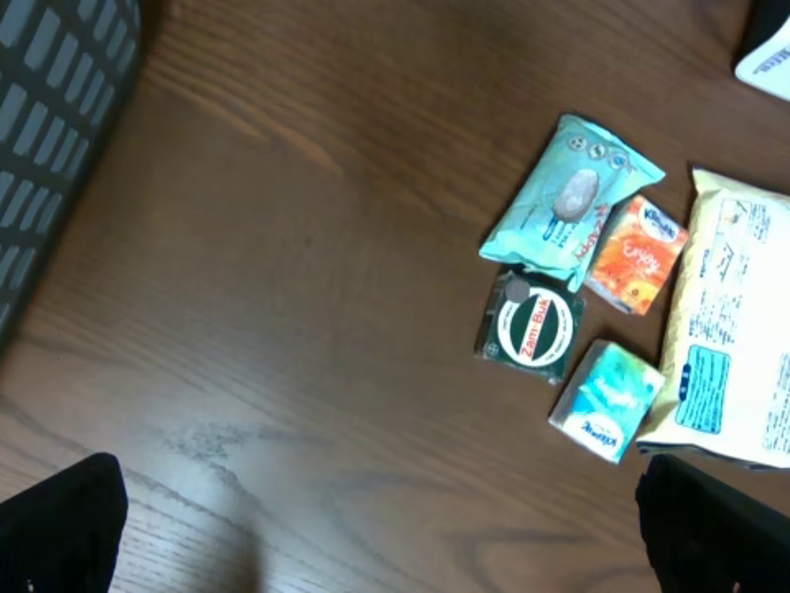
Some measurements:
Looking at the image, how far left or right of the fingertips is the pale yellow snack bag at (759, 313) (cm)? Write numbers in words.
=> Right: twenty-eight centimetres.
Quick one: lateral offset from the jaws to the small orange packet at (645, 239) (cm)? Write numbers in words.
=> Right: nineteen centimetres.
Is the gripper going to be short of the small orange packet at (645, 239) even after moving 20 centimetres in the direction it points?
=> Yes.
